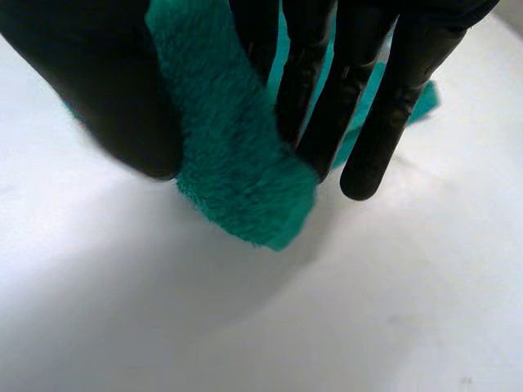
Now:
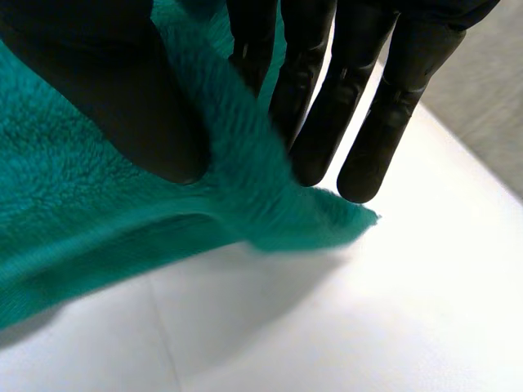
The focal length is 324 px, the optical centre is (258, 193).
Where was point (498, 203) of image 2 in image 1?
[501, 36]
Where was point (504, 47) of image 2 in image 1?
out of view
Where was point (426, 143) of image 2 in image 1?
out of view
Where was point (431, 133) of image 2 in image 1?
out of view
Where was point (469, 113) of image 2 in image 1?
out of view
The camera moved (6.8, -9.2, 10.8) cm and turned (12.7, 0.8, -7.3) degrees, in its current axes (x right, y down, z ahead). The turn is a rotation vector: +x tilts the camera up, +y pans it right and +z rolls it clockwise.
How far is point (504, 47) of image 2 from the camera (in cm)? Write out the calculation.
Same point in image 1: out of view, so can't triangulate
Depth ≈ 47.6 cm
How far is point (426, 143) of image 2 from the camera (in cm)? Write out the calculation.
Same point in image 1: out of view, so can't triangulate
Depth ≈ 44.4 cm
